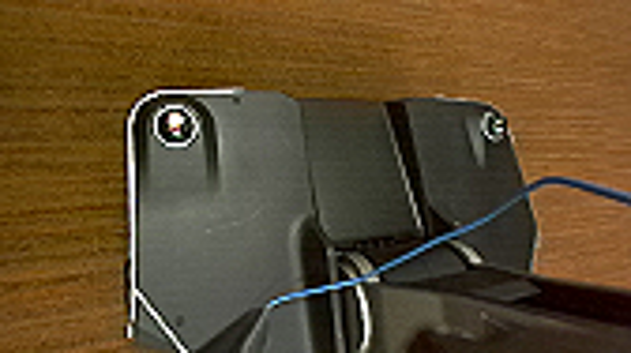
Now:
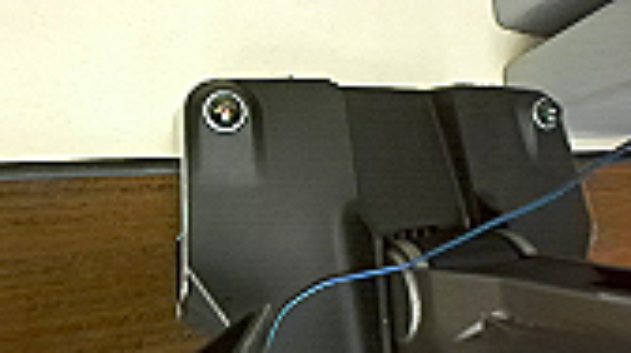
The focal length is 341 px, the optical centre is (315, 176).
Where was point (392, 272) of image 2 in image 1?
[345, 287]
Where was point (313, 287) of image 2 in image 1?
[271, 302]
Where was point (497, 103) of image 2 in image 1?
[449, 116]
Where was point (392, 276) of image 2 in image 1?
[345, 290]
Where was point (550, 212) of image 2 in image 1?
[498, 220]
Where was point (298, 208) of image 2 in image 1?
[253, 224]
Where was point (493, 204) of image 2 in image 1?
[446, 216]
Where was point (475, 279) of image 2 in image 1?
[419, 295]
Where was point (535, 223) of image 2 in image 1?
[484, 231]
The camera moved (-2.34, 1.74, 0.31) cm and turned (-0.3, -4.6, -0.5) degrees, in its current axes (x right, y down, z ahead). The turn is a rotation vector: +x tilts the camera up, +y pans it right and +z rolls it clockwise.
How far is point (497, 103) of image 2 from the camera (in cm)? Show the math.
In image 1: (449, 116)
Lens distortion: small
With the camera's turn undone = (449, 116) rotated by (0.3, 4.6, 0.5) degrees = (482, 113)
Shift in x = 482 - 497 = -15 px
Pixels from centre = 482 - 315 = 167 px
Depth = (focal length × move right - pixels from centre × move ahead) / shift = (341 × (-2.34) - 167 × 0.31) / (-15) = (-797.94 - 51.77) / (-15) = -849.71 / (-15) = 56.6 cm
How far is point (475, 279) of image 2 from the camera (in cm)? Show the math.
In image 1: (419, 295)
Lens distortion: small
With the camera's turn undone = (419, 295) rotated by (0.3, 4.6, 0.5) degrees = (448, 297)
Shift in x = 448 - 475 = -27 px
Pixels from centre = 448 - 315 = 133 px
Depth = (focal length × move right - pixels from centre × move ahead) / shift = (341 × (-2.34) - 133 × 0.31) / (-27) = (-797.94 - 41.23) / (-27) = -839.17 / (-27) = 31.1 cm
